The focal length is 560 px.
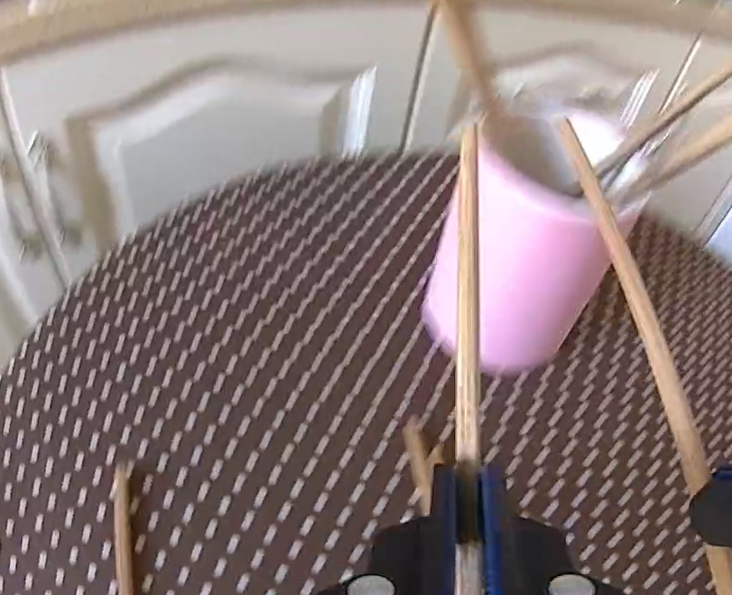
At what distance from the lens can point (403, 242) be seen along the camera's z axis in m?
0.325

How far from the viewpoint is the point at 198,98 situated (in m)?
0.476

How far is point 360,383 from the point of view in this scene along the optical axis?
0.260 meters

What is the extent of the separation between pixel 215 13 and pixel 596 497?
1.458 feet

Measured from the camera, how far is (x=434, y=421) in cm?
25.0

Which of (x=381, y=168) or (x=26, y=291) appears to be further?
(x=26, y=291)

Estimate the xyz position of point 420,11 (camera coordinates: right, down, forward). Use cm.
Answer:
(4.1, -27.1, 47.6)

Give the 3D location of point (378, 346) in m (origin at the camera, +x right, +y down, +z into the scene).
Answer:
(0.006, 0.024, 0.275)

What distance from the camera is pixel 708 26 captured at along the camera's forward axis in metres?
0.583

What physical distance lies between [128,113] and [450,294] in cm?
35.8

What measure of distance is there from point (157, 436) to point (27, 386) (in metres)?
0.078

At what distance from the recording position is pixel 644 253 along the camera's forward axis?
34.9 centimetres

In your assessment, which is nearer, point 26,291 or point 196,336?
point 196,336

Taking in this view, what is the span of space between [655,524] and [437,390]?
125 mm

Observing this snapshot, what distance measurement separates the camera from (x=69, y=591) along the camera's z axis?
18.0 centimetres

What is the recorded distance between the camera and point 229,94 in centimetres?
48.5

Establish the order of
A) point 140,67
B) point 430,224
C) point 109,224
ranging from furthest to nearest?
point 109,224 → point 140,67 → point 430,224

